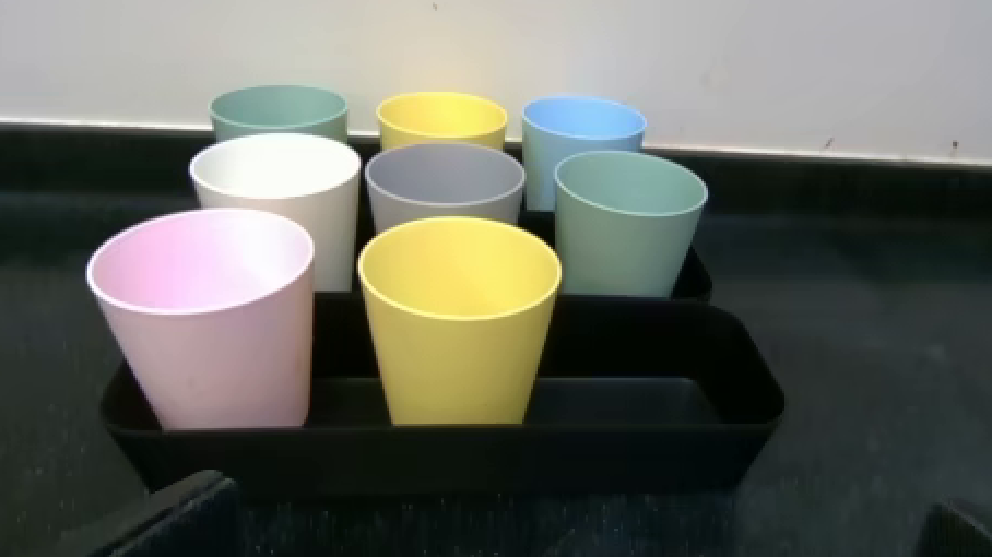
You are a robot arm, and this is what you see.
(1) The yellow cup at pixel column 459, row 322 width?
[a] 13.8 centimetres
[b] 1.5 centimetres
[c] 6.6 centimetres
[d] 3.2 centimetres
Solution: [c] 6.6 centimetres
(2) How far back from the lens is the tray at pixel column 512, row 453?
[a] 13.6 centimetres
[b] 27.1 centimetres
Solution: [b] 27.1 centimetres
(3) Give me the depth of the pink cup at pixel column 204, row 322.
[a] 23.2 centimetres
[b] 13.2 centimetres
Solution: [a] 23.2 centimetres
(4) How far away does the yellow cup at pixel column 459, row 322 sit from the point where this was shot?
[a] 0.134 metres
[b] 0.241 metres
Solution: [b] 0.241 metres
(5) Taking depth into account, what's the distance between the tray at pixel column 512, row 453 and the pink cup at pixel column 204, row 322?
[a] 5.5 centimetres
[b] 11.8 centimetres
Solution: [b] 11.8 centimetres
